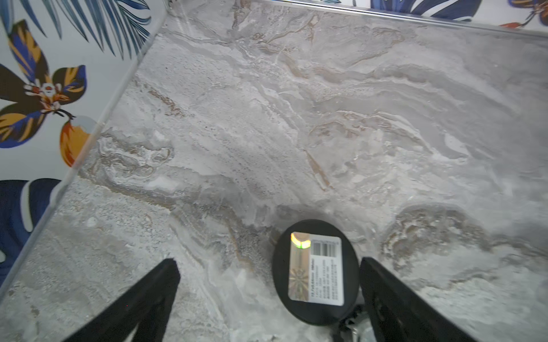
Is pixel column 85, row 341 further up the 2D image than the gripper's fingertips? no
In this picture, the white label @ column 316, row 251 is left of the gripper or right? right
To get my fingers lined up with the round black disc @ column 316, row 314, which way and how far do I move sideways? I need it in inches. 1.6 inches right
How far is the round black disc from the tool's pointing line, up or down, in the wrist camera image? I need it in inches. 3.9 inches down
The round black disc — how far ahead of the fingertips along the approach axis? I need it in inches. ~1.2 inches
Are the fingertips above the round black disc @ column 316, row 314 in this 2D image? yes
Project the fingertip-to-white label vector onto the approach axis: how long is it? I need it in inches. ~2.6 inches
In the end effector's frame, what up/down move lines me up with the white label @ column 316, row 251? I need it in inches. 2.7 inches down
